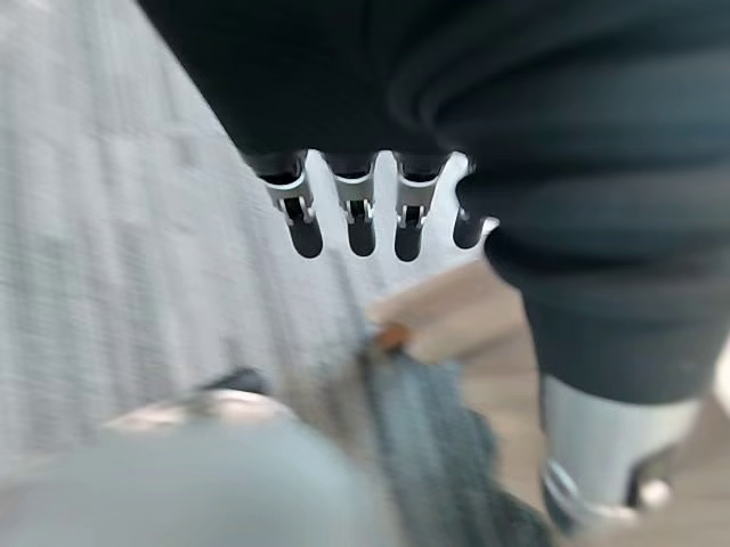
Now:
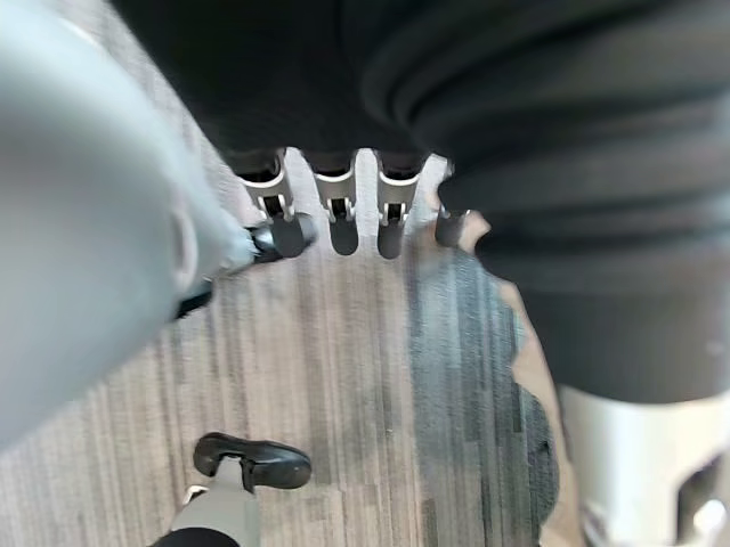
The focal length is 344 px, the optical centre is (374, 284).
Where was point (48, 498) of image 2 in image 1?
out of view
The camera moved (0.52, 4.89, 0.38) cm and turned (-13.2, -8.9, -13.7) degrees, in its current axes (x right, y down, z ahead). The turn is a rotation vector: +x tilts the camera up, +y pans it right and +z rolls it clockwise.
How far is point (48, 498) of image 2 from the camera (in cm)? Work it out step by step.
Match in image 1: out of view, so can't triangulate
Depth by eye: about 52.2 cm
